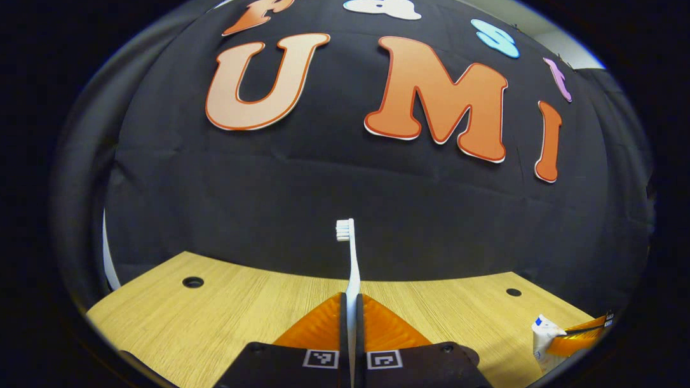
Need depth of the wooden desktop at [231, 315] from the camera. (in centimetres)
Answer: 27.6 centimeters.
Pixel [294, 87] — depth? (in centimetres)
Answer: 38.2 centimeters.
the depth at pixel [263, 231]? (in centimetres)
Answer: 46.1 centimeters.
